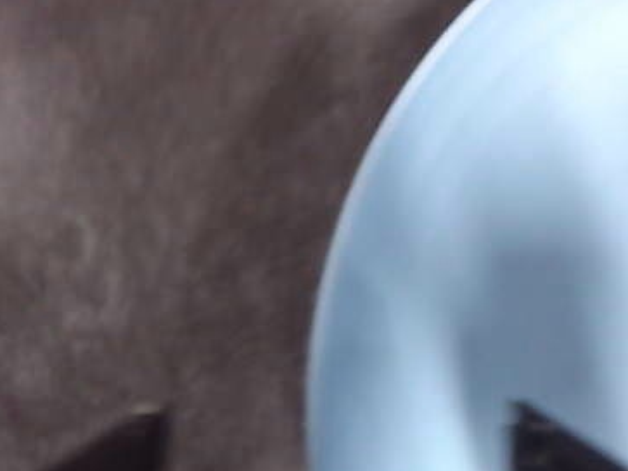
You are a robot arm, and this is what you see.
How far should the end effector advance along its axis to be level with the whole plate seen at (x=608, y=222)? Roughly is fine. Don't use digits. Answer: Four centimetres.
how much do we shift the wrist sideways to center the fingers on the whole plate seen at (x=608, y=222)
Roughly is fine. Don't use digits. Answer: Right six centimetres.
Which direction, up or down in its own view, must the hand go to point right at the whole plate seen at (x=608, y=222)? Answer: Up.
